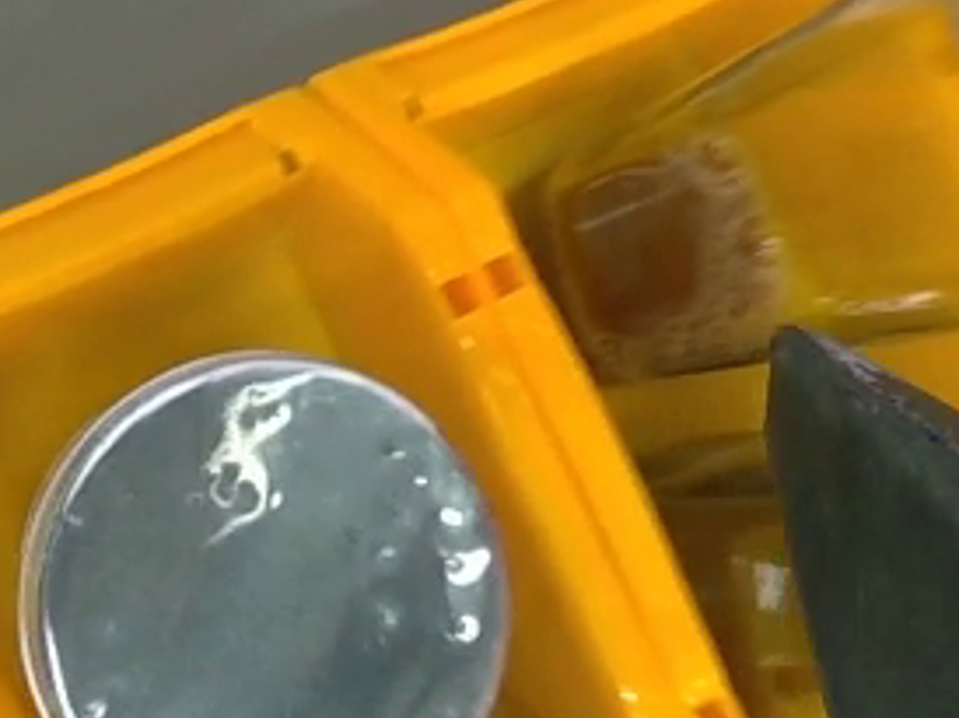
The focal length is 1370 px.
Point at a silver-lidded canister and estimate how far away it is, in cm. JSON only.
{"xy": [260, 611], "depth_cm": 15.8}
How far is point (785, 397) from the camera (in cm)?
14.1
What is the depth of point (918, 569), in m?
0.11
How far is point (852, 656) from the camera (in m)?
0.12
